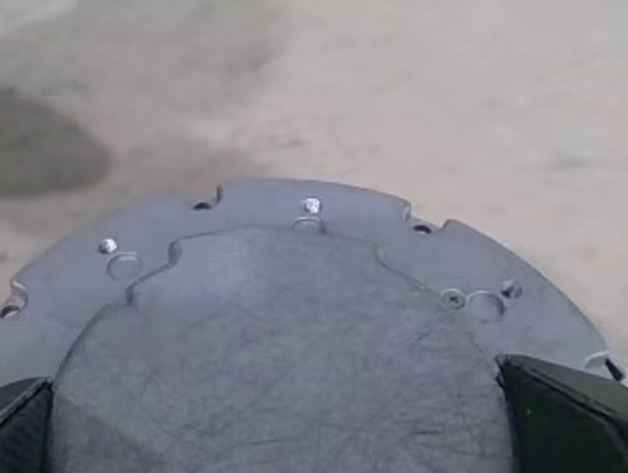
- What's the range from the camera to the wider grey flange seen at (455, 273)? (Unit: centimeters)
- 12.4 centimeters
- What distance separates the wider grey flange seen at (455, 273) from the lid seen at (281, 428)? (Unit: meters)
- 0.041 meters
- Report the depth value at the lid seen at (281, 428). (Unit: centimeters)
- 9.6 centimeters
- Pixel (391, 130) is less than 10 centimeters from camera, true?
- No
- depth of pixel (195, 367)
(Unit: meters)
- 0.102 meters
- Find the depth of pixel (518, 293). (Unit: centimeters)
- 12.2 centimeters
